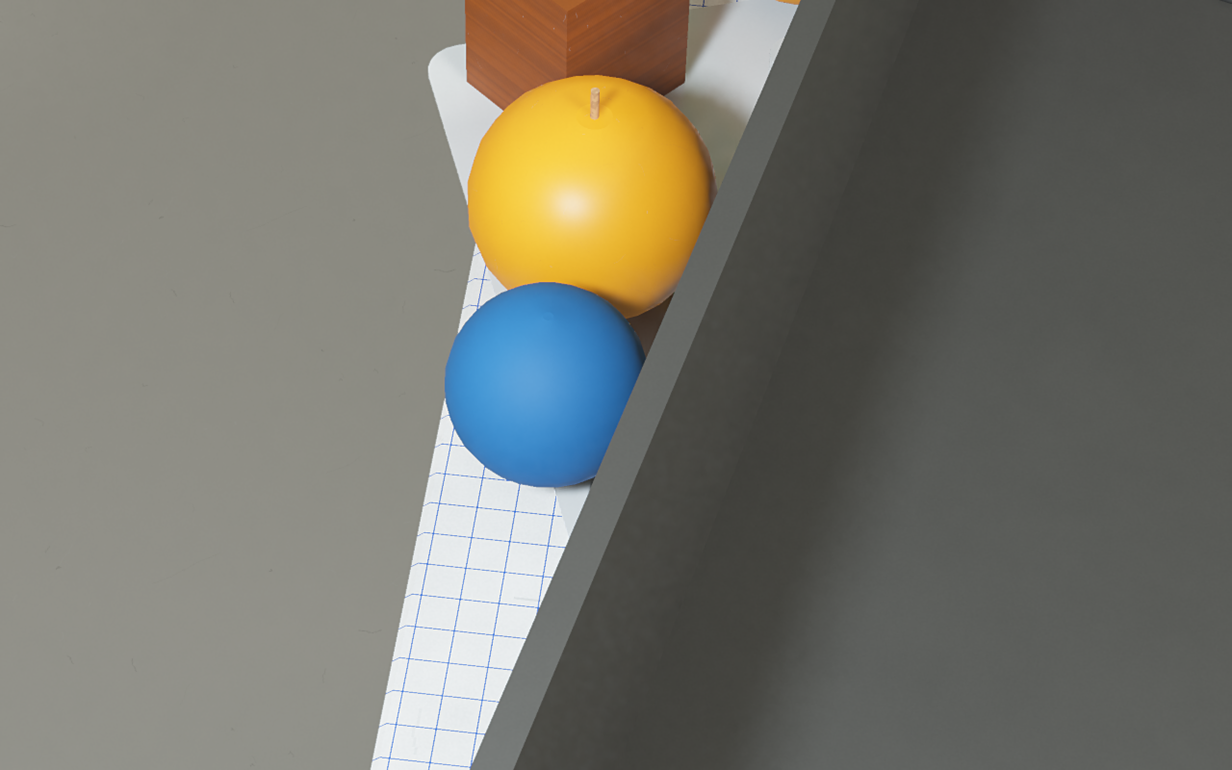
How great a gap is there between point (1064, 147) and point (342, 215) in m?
1.143

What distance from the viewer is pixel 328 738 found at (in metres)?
1.780

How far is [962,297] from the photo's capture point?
2.997ft

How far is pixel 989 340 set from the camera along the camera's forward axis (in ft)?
2.962

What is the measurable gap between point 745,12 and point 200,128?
3.788 ft

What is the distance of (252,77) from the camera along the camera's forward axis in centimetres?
213.5

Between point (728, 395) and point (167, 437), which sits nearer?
point (728, 395)

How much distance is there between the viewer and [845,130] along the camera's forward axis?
0.909 meters

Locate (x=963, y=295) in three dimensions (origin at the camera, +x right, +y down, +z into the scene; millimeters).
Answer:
(104, -27, 914)

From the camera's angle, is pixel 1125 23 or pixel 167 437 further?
pixel 167 437

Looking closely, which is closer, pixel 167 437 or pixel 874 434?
pixel 874 434

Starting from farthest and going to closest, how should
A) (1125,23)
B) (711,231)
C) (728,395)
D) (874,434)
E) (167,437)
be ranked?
(167,437)
(1125,23)
(874,434)
(728,395)
(711,231)

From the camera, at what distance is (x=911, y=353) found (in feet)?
2.949

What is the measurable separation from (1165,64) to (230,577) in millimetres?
989

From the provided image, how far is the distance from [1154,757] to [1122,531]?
0.246 feet

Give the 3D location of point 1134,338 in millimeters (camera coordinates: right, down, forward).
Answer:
(153, -14, 905)

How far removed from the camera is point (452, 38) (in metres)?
2.165

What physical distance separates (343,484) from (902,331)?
103.3cm

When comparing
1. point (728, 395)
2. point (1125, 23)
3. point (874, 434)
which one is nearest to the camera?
point (728, 395)

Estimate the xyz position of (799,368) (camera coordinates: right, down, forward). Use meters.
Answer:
(0.054, -0.005, 0.894)

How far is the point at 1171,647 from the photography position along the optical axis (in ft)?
2.731

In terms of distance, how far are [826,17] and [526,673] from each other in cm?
22.8

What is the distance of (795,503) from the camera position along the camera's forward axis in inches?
33.91
